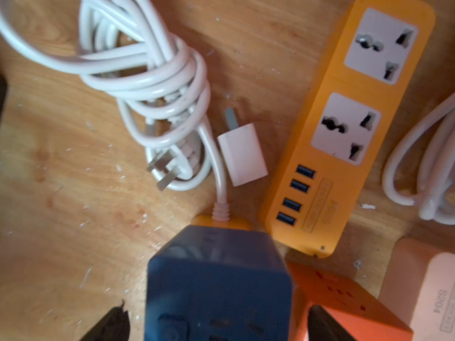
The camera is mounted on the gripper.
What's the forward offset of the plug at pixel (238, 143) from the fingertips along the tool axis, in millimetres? Looks like 84 millimetres.
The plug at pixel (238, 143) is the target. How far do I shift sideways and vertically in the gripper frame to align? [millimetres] Go 14 millimetres right and 49 millimetres up.
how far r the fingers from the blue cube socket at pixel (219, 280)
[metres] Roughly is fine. About 0.02 metres.
